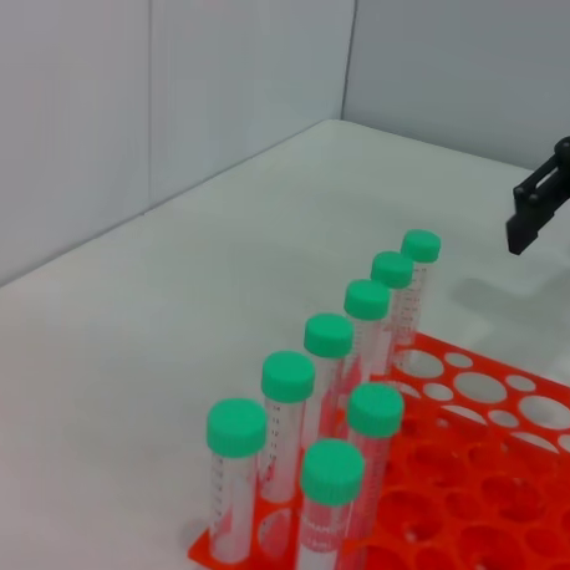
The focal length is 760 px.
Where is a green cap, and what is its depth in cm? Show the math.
Location: (332, 472)
Opposite edges: (326, 505), (338, 439)
Size in pixels = √((338 − 326)² + (505 − 439)²) = 67 px
True size ≈ 2.2 cm
Depth = focal length × true size / size in pixels = 760 × 2.2 / 67 = 25.0 cm
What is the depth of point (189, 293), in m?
0.554
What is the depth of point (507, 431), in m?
0.383
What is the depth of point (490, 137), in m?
0.925
